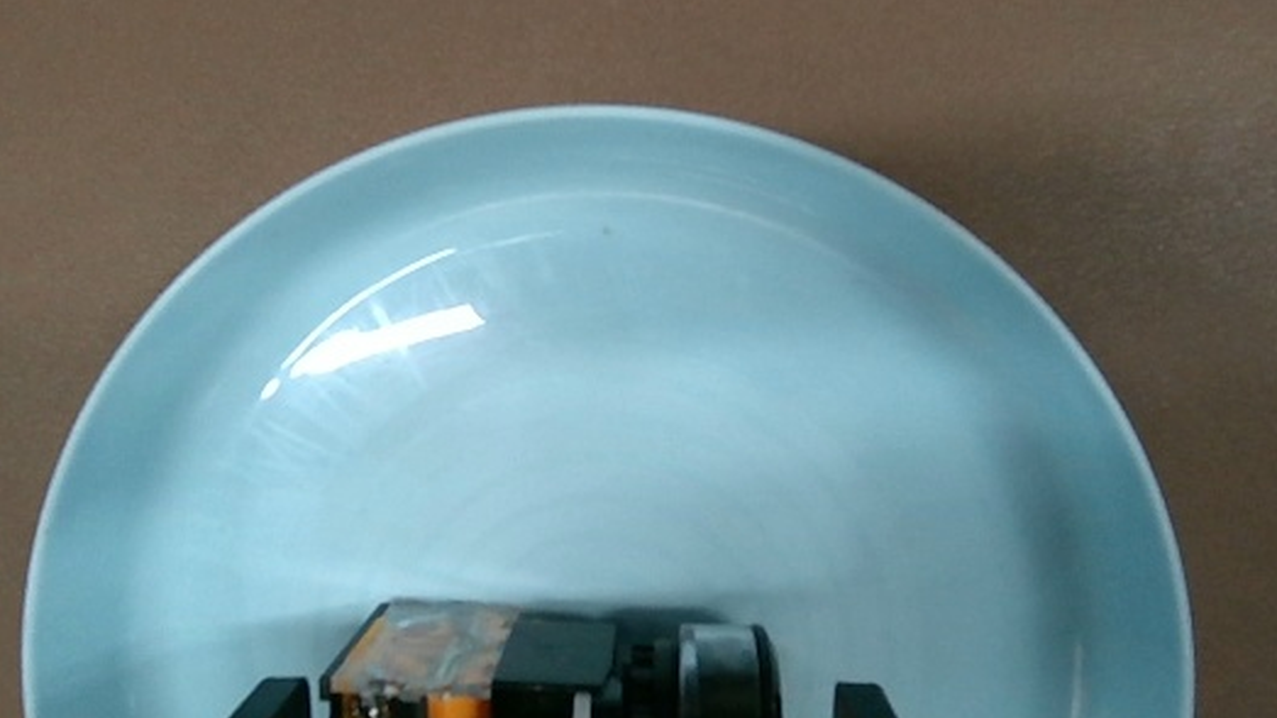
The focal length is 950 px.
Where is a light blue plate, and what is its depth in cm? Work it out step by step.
Position in the image: (565, 357)
Endpoints: (40, 532), (1170, 532)
Size in the image = 1170 - 40 = 1130 px
Physical size ≈ 17.6 cm
Distance from the camera = focal length × physical size / size in the image = 950 × 17.6 / 1130 = 14.8 cm
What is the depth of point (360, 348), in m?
0.157
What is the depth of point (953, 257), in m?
0.143
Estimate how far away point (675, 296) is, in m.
0.153
